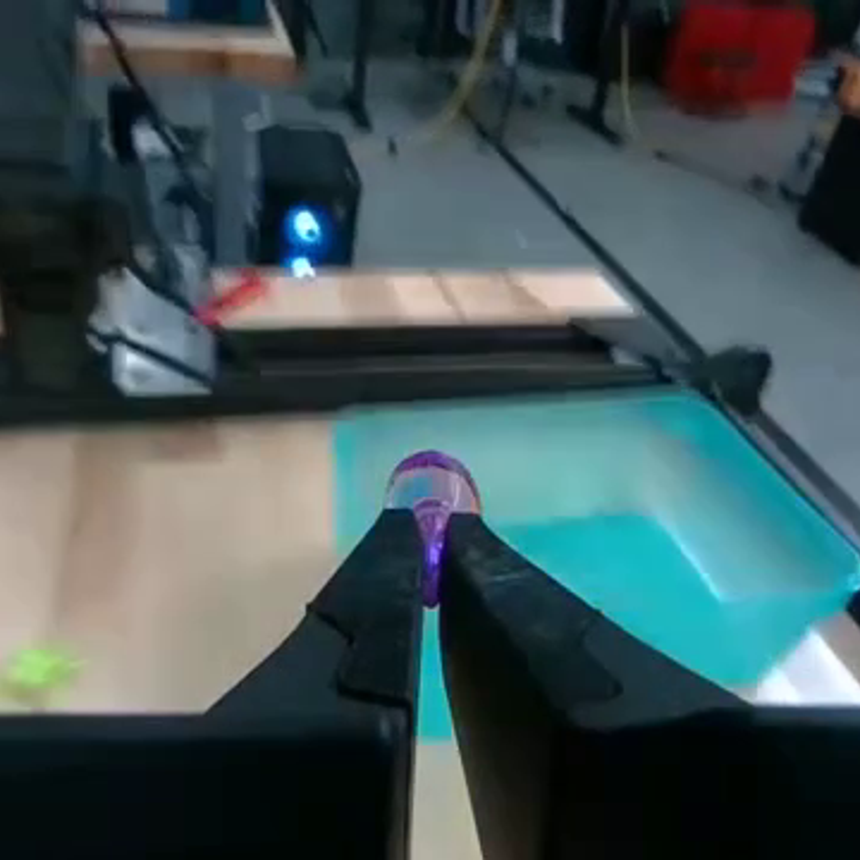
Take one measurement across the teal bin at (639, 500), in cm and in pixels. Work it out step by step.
Physical size ≈ 20.3 cm
Opposite edges: (352, 411), (853, 592)
Apparent size = √((853 - 352)² + (592 - 411)²) = 533 px
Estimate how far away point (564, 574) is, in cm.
36.5
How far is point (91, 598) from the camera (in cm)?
32.7
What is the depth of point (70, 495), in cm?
37.6
